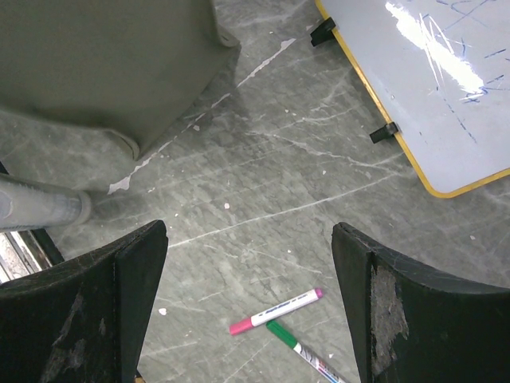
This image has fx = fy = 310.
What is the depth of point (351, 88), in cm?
40.1
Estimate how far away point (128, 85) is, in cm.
30.7
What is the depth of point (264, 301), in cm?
39.0
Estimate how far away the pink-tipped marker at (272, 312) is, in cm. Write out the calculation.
True size: about 12.2 cm
Opposite edges: (230, 331), (322, 291)
Size in pixels = sqrt((322 - 230)^2 + (331 - 291)^2) = 100 px
Distance = focal length * true size / size in pixels = 310 * 12.2 / 100 = 37.8 cm
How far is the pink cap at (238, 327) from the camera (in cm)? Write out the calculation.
True size: about 3.0 cm
Opposite edges: (229, 331), (251, 322)
Size in pixels = sqrt((251 - 229)^2 + (331 - 322)^2) = 24 px
Distance = focal length * true size / size in pixels = 310 * 3.0 / 24 = 38.8 cm
